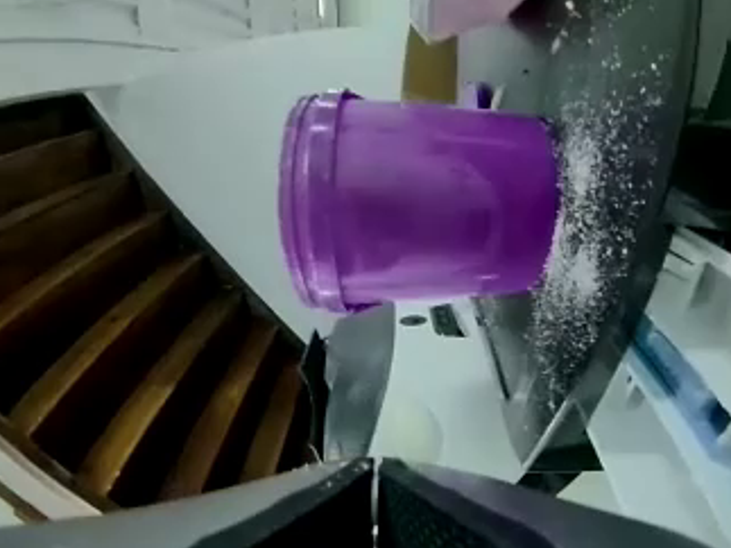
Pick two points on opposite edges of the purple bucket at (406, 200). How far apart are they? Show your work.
True size ≈ 12.4 cm
Edge pixels: (418, 105), (418, 297)
Size in pixels = 297 - 105 = 192 px
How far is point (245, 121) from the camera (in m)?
1.418
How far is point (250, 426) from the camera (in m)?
1.451
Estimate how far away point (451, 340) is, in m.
0.579
